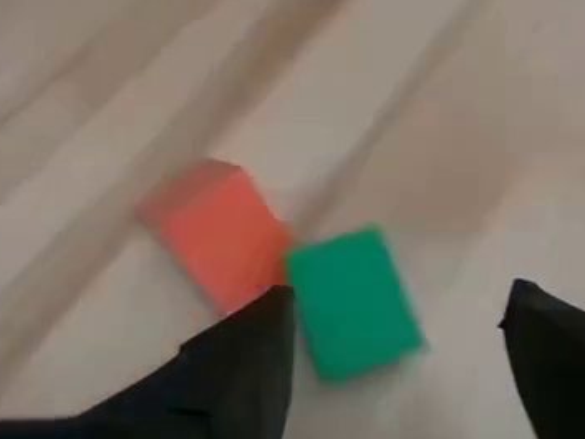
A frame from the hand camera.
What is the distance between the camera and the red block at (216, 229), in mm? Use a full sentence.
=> The range from the camera to the red block at (216, 229) is 156 millimetres.
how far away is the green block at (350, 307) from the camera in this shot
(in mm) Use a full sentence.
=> Relative to the camera, the green block at (350, 307) sits at a depth of 146 millimetres.
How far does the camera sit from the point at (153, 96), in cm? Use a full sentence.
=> Relative to the camera, the point at (153, 96) sits at a depth of 20.9 centimetres.
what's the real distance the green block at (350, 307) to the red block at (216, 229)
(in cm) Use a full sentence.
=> A string stretched from the green block at (350, 307) to the red block at (216, 229) would measure 4.4 centimetres.
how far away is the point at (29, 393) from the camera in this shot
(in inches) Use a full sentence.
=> The camera is separated from the point at (29, 393) by 6.4 inches.
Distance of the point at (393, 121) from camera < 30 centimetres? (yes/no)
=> yes
